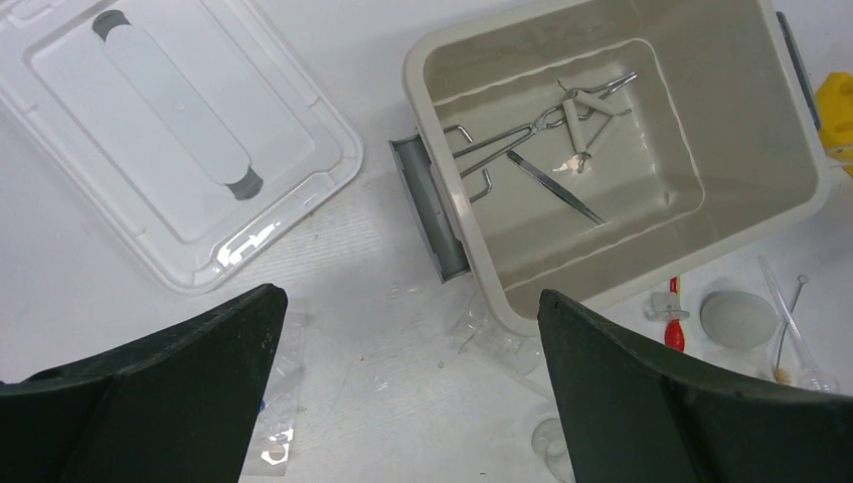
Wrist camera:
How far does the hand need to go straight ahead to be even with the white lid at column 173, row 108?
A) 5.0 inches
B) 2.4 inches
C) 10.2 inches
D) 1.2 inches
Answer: C
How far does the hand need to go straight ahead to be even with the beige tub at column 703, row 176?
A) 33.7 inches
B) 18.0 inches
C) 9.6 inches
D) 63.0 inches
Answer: C
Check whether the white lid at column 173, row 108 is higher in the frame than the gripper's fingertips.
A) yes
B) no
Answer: A
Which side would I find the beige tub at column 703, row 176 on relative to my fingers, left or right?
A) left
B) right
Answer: B
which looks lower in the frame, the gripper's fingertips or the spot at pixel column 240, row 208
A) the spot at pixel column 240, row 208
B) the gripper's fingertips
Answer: B
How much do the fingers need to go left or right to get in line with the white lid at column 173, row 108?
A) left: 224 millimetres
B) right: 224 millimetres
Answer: A
